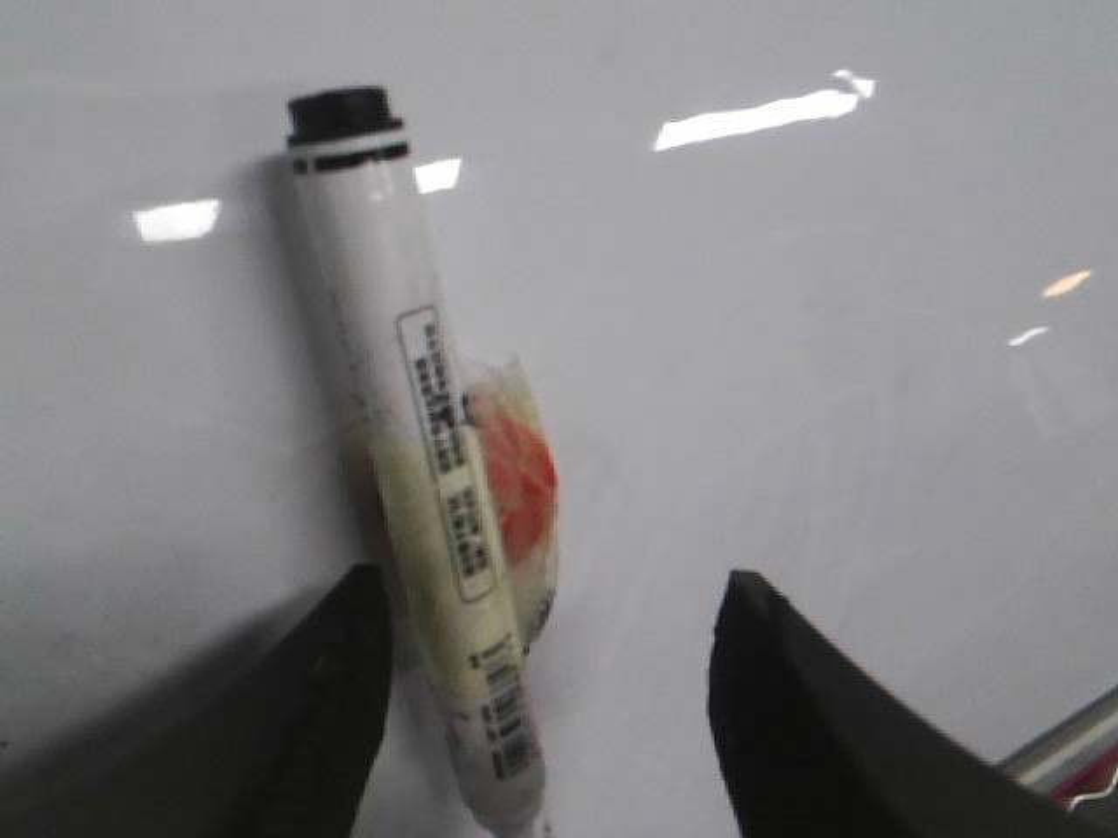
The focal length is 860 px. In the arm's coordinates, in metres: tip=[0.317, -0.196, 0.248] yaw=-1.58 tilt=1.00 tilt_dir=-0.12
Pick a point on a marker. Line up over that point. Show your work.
Marker: pixel (411, 454)
Where the gripper would land: (527, 679)
Gap right in the picture ≈ -0.022 m
Gap up in the picture ≈ 0.019 m
Picture right, in the arm's axes = (cos(yaw), sin(yaw)) = (cos(-1.58), sin(-1.58)) = (-0.009, -1.000)
Picture up, in the arm's axes = (-sin(yaw), cos(yaw)) = (1.000, -0.009)
Move = gap right * picture right + gap up * picture up = -0.022 * (-0.009, -1.000) + 0.019 * (1.000, -0.009) = (0.019, 0.022) m
New position = tip + move = (0.317, -0.196) + (0.019, 0.022) = (0.336, -0.174) m
Distance to move = sqrt(0.019^2 + 0.022^2) = 0.029 m
Lined up before moving (within 0.02 m)? 0.029 >= 0.02, so no
